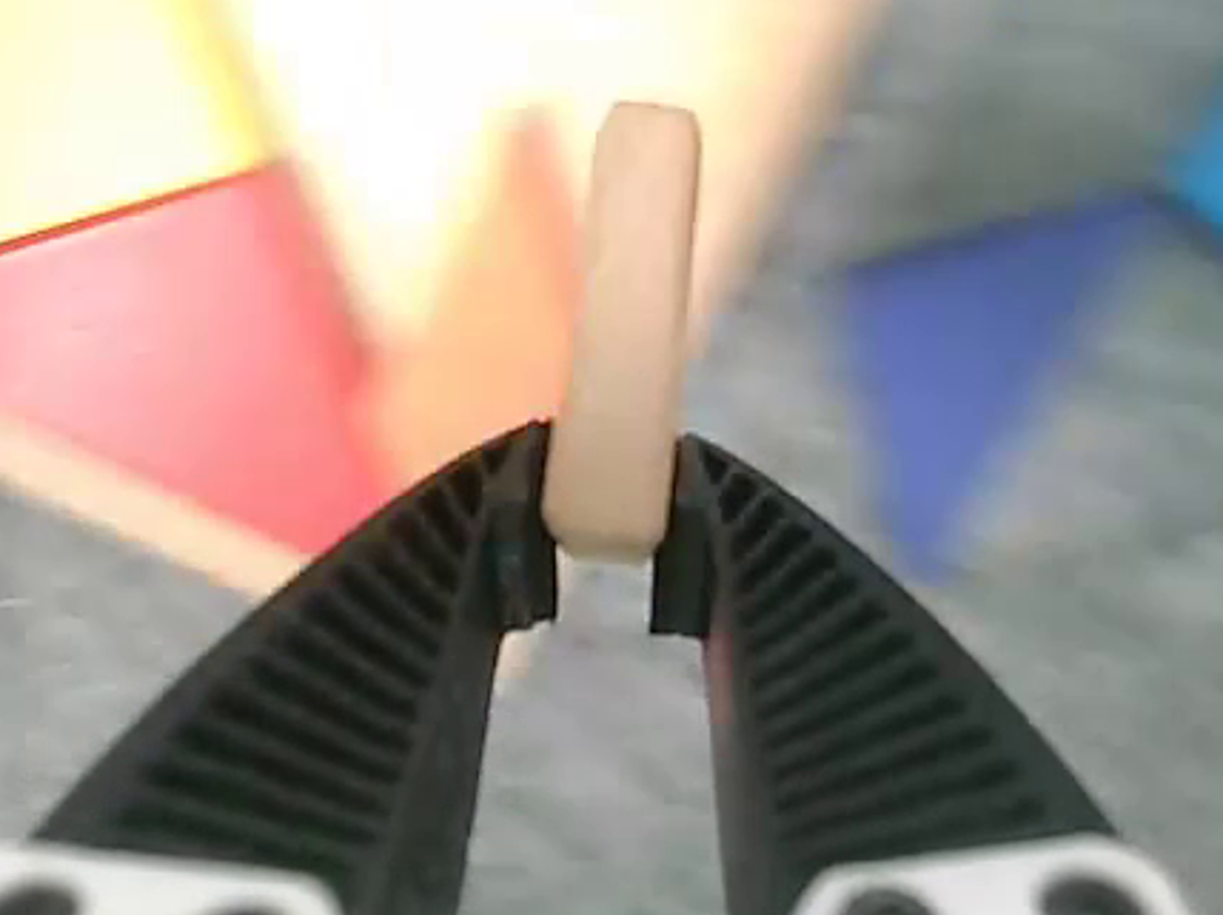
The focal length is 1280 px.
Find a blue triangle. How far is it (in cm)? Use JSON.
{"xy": [959, 323], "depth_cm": 18.1}
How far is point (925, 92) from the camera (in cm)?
17.9
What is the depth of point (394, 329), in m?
0.178
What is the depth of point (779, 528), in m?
0.111
